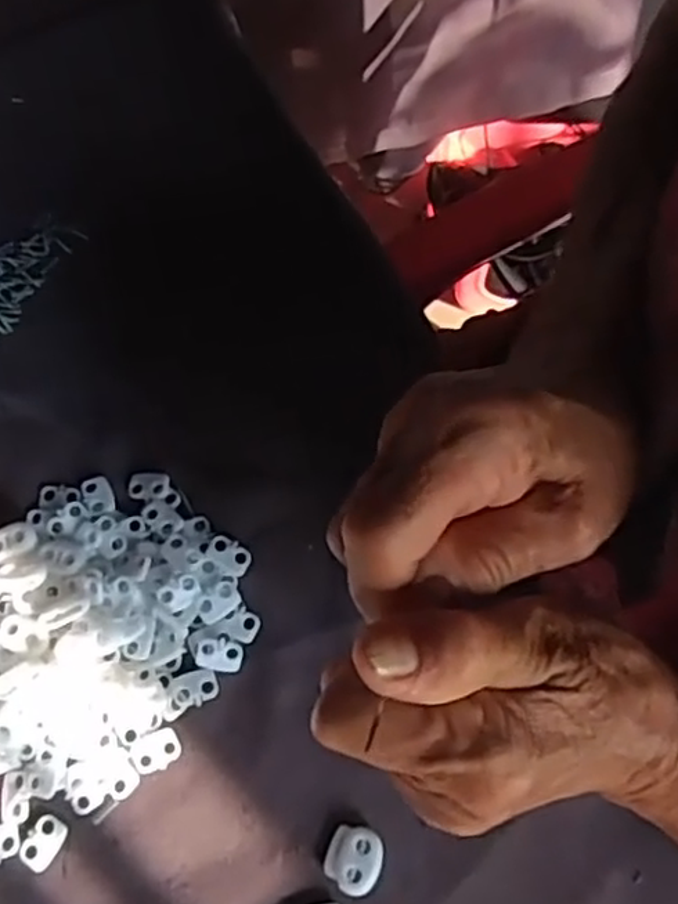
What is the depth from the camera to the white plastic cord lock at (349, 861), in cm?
31.6
